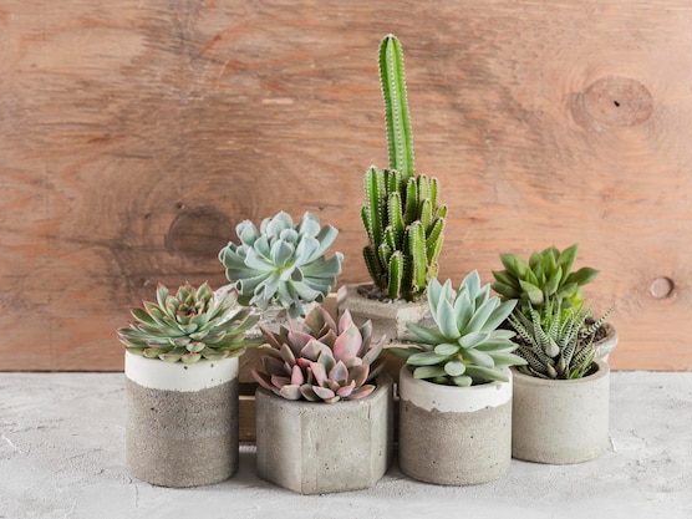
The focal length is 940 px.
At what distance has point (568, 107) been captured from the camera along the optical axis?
117 centimetres

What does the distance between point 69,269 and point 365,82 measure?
0.44 metres

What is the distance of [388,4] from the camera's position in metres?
1.14

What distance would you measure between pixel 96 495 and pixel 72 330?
0.39 m

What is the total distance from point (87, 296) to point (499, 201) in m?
0.53

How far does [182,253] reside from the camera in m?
1.18

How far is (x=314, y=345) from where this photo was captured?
85cm

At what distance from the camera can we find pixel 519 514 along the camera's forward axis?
82cm

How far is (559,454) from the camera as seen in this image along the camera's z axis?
0.92 meters

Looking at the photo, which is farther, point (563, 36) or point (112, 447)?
point (563, 36)

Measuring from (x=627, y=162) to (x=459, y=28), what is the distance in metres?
0.27

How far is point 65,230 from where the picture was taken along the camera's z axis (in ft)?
3.84

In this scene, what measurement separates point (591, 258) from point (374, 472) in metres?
0.48

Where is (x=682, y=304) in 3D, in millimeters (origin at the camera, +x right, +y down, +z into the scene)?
(430, 57, 1215)

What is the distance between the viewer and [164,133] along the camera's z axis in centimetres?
115

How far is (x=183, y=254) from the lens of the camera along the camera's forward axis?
3.88 feet

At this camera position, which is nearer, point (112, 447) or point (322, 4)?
point (112, 447)

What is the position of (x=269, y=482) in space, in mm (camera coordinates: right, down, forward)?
(-72, 208, 882)

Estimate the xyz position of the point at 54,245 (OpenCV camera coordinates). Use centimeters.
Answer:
(-36, -2, 117)

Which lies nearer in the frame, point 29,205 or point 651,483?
point 651,483

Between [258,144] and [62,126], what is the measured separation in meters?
0.24
